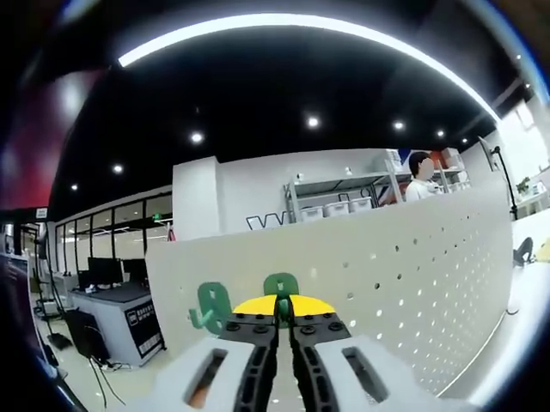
How much farther than the person at [421, 176] is the point at [324, 124] from the camera? Round it. Answer in a sentence.
The range offset of the point at [324, 124] beyond the person at [421, 176] is 1.4 metres.
Say the depth of the point at [180, 172]. Round it. Answer in a sentence.
The point at [180, 172] lies at roughly 2.4 metres from the camera.
which is nearer, the point at [155, 336] or the white perforated mounting plate at [404, 257]
Answer in a sentence.
The point at [155, 336] and the white perforated mounting plate at [404, 257] differ in depth, and the closer of them is the white perforated mounting plate at [404, 257].
Is the camera closer to the point at [370, 195] than to the green hook at [281, 286]?
no
